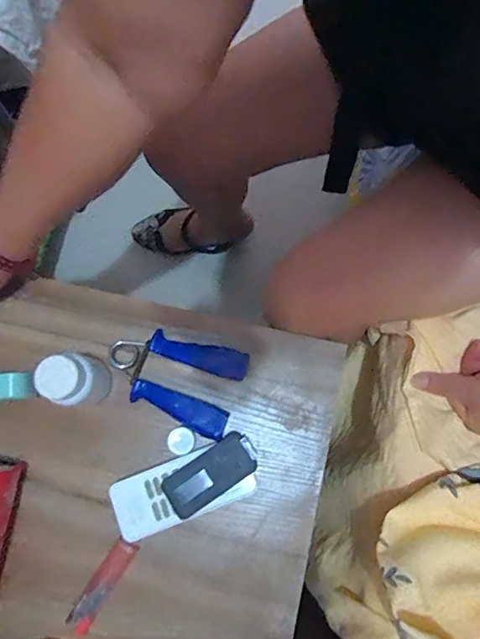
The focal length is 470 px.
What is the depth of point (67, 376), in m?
0.41
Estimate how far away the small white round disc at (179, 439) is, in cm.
45.7
